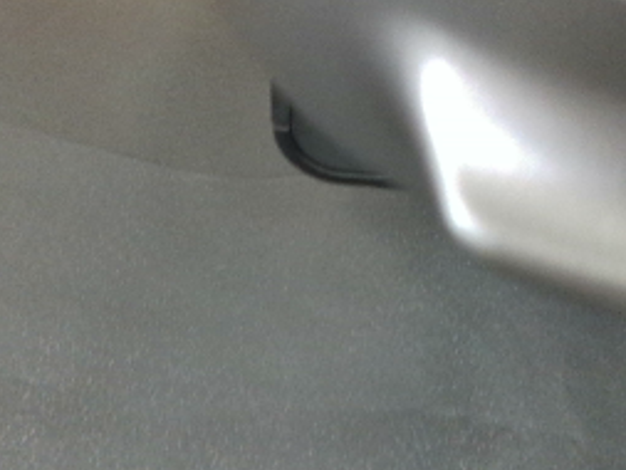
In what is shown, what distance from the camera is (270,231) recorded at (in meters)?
0.347

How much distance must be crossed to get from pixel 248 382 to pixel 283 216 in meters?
0.091

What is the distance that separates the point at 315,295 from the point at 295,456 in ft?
0.240

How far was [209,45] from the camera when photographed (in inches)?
17.51

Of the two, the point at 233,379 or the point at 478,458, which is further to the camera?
the point at 233,379

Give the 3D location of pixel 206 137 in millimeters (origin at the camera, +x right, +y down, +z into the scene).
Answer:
(-55, -50, 394)

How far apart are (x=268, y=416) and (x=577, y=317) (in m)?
0.134

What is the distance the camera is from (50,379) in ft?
0.959

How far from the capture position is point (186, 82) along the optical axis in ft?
1.382

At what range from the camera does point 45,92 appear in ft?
1.306

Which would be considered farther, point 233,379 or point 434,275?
point 434,275

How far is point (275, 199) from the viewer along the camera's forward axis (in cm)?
36.3

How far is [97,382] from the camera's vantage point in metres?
0.293

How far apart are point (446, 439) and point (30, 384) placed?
15.6 cm

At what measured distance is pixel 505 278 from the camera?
1.048 ft

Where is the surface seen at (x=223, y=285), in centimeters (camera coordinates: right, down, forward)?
(-3.8, 2.2, 32.6)

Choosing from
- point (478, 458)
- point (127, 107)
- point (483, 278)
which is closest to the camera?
point (478, 458)

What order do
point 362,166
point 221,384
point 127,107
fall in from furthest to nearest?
point 127,107
point 221,384
point 362,166

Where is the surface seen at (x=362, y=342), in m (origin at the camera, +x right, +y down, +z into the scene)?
(0.020, 0.043, 0.298)

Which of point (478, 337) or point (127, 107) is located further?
point (127, 107)

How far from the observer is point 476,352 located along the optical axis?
0.292 m

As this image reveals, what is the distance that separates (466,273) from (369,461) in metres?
0.096

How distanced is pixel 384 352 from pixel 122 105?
201 mm
